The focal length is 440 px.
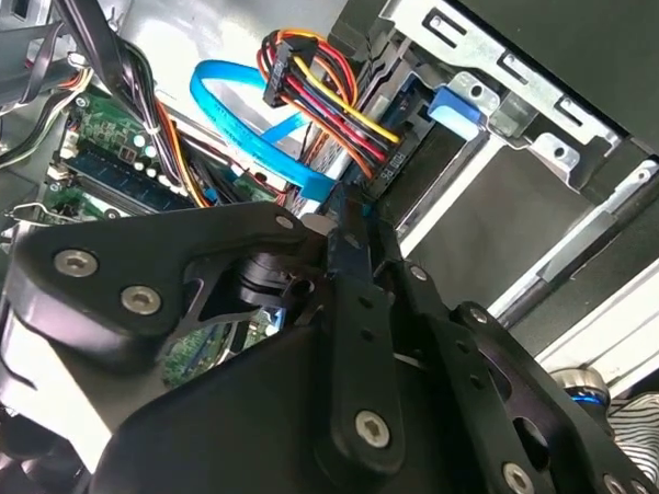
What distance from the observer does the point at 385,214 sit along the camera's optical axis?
0.15 meters

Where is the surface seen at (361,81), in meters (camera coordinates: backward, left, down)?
(-0.214, -0.016, -0.082)

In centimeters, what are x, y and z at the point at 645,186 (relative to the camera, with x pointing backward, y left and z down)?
(-13.7, -10.0, -1.9)

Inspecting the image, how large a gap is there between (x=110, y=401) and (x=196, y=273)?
0.03 meters

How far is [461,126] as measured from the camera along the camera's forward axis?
13.6 cm

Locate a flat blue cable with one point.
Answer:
[240, 130]

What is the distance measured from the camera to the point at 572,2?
107 millimetres

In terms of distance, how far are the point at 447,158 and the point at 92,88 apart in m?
0.25

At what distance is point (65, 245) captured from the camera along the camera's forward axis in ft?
0.23

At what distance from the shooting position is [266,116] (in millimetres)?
298

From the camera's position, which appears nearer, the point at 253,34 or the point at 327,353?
the point at 327,353

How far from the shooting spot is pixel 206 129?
0.31m

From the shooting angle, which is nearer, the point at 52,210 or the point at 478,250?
the point at 478,250

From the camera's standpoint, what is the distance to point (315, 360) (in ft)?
0.26

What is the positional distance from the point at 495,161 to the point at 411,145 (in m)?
0.14

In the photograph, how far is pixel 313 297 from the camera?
10.0 cm

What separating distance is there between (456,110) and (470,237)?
12.5 centimetres

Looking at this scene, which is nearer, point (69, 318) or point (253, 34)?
point (69, 318)
